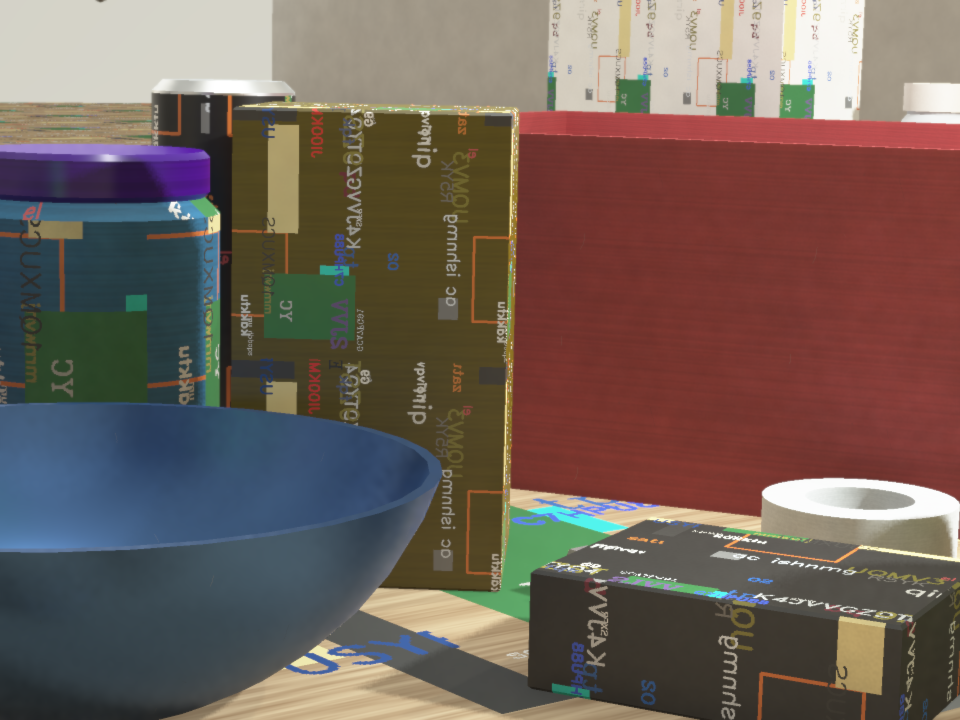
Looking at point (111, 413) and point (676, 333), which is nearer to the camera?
point (111, 413)

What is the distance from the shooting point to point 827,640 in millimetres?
442

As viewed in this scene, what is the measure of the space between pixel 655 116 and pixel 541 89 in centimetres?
401.7

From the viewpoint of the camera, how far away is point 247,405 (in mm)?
561

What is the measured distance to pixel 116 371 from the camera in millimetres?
635

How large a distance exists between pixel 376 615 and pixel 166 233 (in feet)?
0.52

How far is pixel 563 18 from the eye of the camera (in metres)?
1.09

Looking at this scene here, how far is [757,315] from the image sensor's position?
0.66 metres

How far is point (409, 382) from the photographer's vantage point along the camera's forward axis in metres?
0.56

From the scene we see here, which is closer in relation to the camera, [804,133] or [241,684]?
[241,684]

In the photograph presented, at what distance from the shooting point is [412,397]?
55.8 cm

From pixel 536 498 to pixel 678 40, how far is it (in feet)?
1.33

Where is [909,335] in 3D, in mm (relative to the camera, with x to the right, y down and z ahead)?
(133, -8, 640)

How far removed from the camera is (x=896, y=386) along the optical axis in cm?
64.3

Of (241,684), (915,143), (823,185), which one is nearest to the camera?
(241,684)

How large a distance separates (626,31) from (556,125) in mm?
100

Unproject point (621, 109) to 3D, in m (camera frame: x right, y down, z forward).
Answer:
(0.073, -0.129, 1.063)
